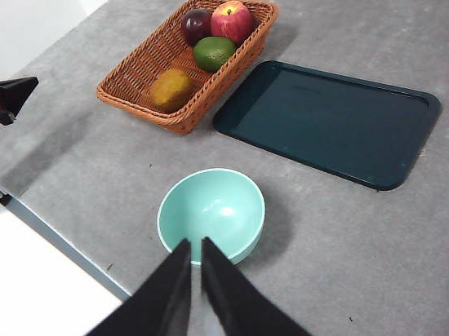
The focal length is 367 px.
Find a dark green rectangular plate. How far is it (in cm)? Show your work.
Pixel: (327, 120)
Endpoints: (240, 84), (422, 148)
Size in pixels = sqrt((422 - 240)^2 + (148 - 84)^2) = 193 px
True size ≈ 27.4 cm
Depth = focal length * true size / size in pixels = 367 * 27.4 / 193 = 52.1 cm
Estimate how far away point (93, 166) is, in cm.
57.5
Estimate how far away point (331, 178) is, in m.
0.448
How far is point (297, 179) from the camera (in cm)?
46.0
